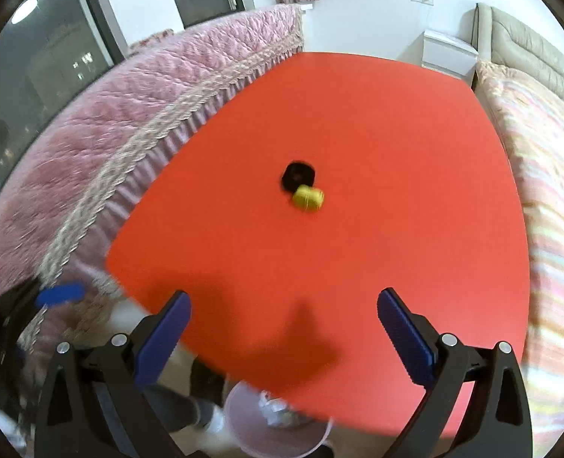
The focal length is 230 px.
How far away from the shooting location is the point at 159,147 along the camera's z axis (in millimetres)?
357

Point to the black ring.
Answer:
(298, 175)

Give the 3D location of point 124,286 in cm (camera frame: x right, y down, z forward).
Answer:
(-19.1, 6.9, 22.7)

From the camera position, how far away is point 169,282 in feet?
0.725

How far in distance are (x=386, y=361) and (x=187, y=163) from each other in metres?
0.353

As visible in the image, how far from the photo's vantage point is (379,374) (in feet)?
0.475

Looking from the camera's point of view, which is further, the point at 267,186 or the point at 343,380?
the point at 267,186

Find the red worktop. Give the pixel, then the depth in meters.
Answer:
(357, 136), 0.290 meters

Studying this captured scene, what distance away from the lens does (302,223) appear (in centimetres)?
23.1

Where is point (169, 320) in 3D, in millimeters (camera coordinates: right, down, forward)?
(-49, 40, 86)

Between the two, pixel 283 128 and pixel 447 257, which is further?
pixel 283 128

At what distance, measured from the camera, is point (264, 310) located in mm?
191

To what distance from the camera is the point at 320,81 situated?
0.405 metres

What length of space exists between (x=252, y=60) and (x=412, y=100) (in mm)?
358

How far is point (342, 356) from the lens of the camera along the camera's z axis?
0.159 m

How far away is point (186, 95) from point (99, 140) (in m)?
0.178

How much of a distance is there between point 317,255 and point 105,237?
36.1 cm

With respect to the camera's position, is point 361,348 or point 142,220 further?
point 142,220

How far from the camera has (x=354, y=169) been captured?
0.845 feet
